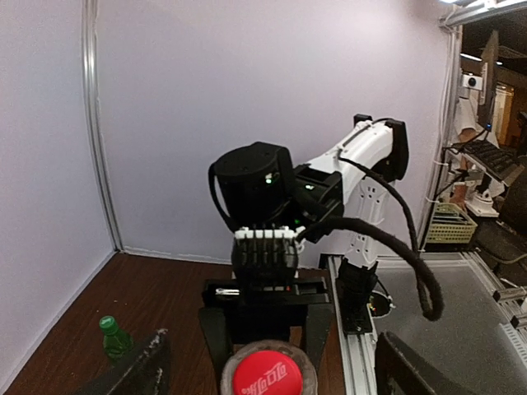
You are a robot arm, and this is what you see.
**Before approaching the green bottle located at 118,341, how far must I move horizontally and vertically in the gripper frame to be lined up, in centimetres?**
Aligning the claw with the green bottle located at 118,341 in the tool frame takes 26.4 cm left and 28.5 cm down.

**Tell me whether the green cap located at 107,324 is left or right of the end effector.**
To reach the green cap located at 107,324, the hand has to go left.

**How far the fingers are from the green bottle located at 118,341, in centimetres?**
The separation between the fingertips and the green bottle located at 118,341 measures 43.2 cm.

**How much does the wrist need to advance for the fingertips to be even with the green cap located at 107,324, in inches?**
Projected onto the approach axis, the distance from the fingertips to the green cap located at 107,324 comes to 7.7 in.

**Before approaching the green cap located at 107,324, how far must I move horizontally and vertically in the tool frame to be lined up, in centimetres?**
Aligning the claw with the green cap located at 107,324 in the gripper's frame takes 27.3 cm left and 24.7 cm down.

